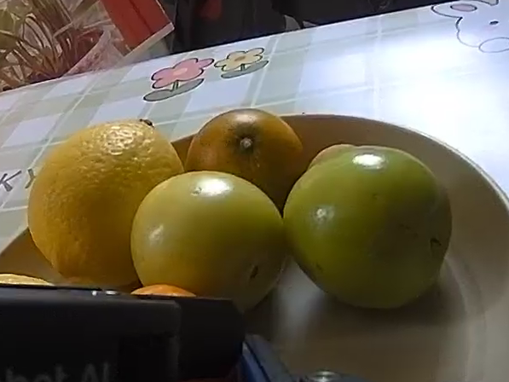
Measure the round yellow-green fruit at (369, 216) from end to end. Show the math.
Physical span ~ 4.4 cm
Opposite edges: (341, 301), (392, 148)
Apparent span = sqrt((392 - 341)**2 + (301 - 148)**2) = 161 px
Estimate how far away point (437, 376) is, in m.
0.150
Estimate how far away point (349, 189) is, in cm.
16.3
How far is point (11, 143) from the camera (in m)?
0.396
